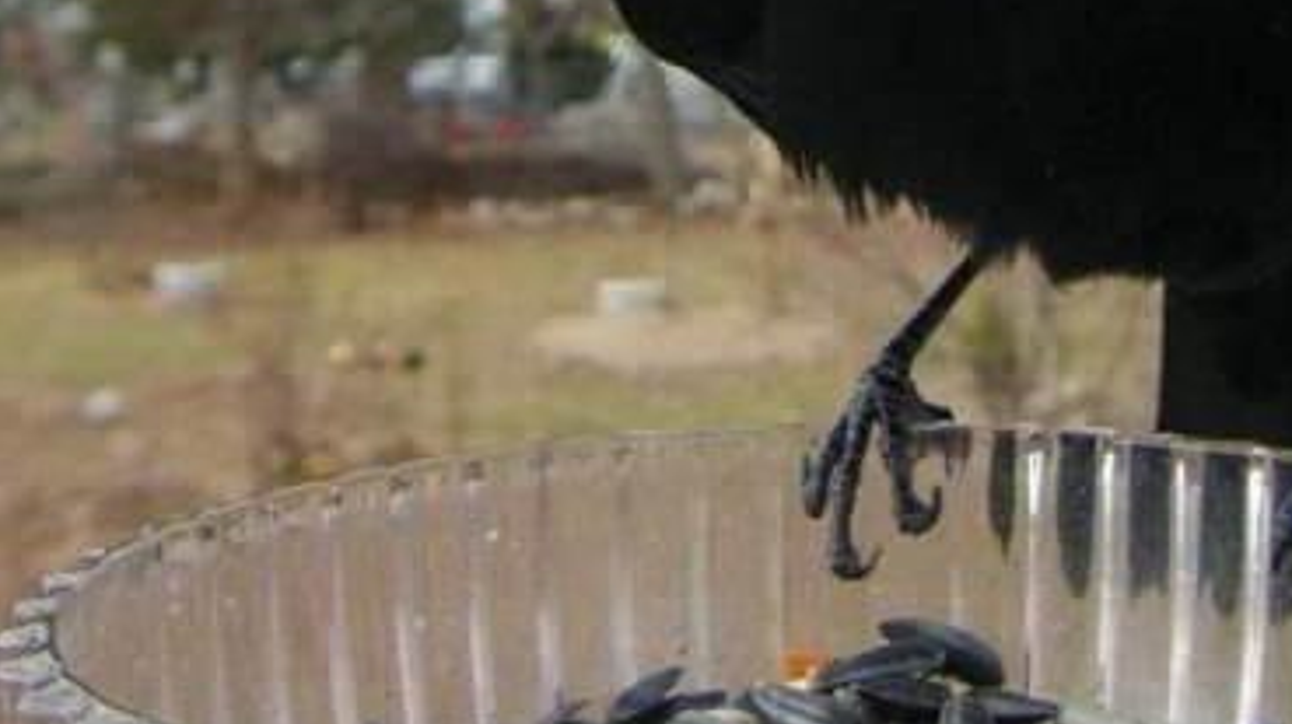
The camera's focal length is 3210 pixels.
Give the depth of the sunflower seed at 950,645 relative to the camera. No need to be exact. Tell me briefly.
Somewhere near 10in.

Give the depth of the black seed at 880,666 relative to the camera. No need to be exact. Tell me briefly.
Somewhere near 10in.

